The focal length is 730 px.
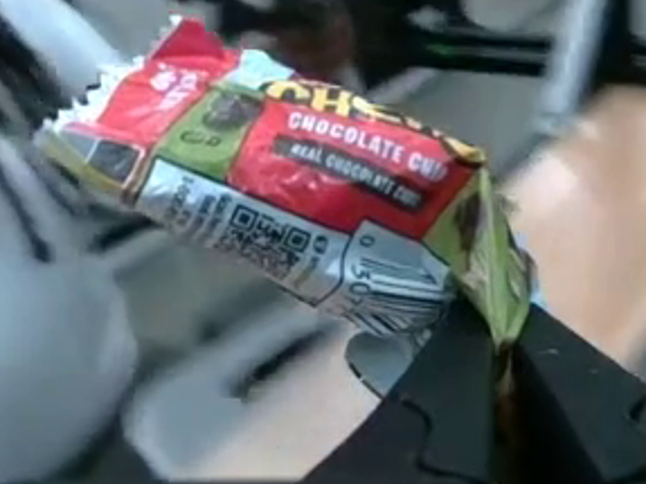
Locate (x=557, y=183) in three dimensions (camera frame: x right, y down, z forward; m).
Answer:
(0.170, -0.042, 0.512)

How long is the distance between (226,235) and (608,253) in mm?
369

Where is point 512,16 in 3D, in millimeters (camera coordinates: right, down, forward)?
(763, -907, 2837)

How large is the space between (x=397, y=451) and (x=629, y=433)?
2.1 cm

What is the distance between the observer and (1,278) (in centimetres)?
57.5

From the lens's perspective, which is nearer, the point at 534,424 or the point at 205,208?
the point at 534,424

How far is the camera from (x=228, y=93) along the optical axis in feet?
0.375

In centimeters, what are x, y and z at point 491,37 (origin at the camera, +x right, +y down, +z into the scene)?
(17.7, -21.4, 74.1)

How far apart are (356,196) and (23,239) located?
53.2 centimetres

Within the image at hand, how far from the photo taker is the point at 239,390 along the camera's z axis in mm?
398

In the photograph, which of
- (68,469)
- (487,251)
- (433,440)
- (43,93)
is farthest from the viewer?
(68,469)

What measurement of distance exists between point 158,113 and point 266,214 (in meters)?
0.025

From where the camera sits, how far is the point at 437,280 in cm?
10.1

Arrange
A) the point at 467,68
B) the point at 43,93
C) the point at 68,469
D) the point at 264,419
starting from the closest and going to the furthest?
the point at 264,419 < the point at 43,93 < the point at 68,469 < the point at 467,68

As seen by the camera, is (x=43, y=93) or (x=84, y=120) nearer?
(x=84, y=120)

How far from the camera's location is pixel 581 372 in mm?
78

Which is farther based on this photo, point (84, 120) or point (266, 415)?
point (266, 415)

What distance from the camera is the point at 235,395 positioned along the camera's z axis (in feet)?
1.274

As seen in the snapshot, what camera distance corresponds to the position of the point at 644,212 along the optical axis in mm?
451

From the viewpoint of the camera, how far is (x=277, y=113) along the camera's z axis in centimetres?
11.1

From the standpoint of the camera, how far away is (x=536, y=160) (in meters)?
0.545

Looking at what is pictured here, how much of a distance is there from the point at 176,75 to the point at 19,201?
0.499 metres

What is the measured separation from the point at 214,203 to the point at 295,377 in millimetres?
299
